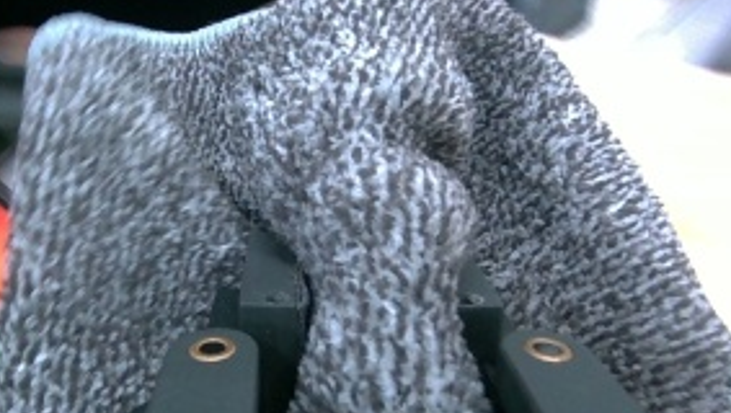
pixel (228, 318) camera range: 82 millimeters
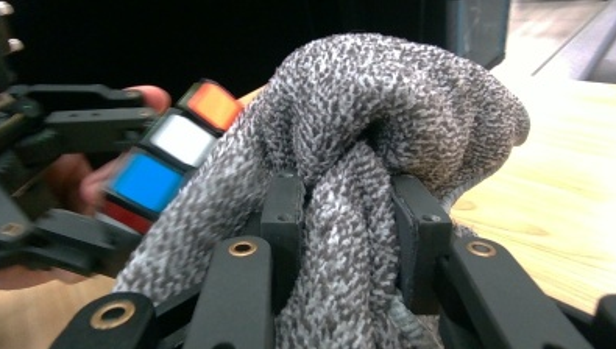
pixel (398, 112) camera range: 83 millimeters
